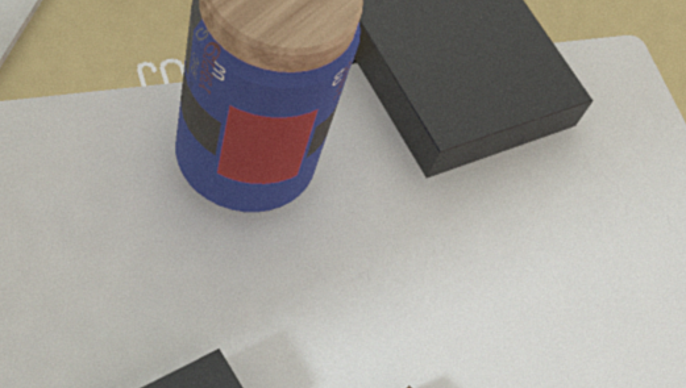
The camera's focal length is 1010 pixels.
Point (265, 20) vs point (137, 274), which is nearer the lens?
point (265, 20)

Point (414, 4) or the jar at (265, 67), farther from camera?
point (414, 4)

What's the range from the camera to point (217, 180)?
481 millimetres

